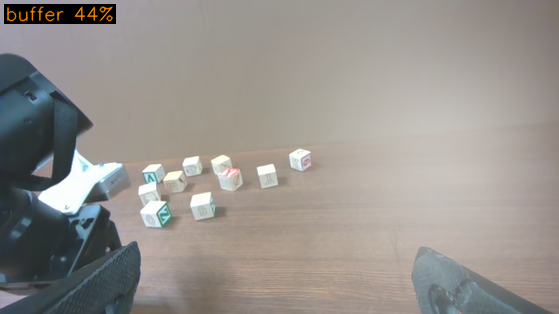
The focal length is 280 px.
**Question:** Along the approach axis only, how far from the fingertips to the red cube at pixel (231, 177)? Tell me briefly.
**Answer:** Something like 36.0 cm.

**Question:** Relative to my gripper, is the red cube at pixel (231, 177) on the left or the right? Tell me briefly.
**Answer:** Left, judging by the image.

